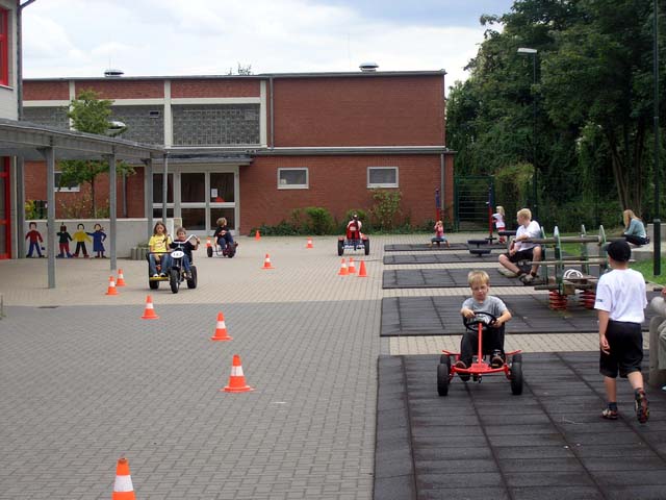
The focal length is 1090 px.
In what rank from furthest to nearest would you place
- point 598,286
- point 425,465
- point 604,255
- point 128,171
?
point 128,171
point 604,255
point 598,286
point 425,465

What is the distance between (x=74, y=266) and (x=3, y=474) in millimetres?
21678

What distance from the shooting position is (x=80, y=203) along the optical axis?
1738 inches

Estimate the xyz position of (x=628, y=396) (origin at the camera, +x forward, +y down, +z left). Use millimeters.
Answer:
(9742, 1303, -2630)

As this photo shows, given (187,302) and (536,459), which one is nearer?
(536,459)

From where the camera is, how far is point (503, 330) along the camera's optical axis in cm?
1028

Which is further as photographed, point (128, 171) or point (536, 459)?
point (128, 171)

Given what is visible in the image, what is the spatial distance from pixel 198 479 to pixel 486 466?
76.8 inches

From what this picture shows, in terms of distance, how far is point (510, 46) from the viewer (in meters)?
46.7

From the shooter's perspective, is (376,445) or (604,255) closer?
(376,445)

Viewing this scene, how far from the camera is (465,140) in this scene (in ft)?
214

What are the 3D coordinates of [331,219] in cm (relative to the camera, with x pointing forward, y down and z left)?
(4481, -126, 6)

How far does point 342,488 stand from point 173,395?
12.8 ft

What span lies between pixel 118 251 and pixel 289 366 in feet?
68.0

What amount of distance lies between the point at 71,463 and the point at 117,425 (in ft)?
4.43

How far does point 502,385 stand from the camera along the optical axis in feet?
34.4

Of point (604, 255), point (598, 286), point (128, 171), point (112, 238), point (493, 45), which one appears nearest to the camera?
point (598, 286)

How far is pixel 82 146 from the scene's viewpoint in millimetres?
25000

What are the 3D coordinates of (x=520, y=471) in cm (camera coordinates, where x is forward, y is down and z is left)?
(723, 146, -124)

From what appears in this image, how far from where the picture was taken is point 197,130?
47.4 m

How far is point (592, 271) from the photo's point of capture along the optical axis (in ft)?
77.7

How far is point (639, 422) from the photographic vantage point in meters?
8.55

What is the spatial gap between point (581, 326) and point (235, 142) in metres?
33.8
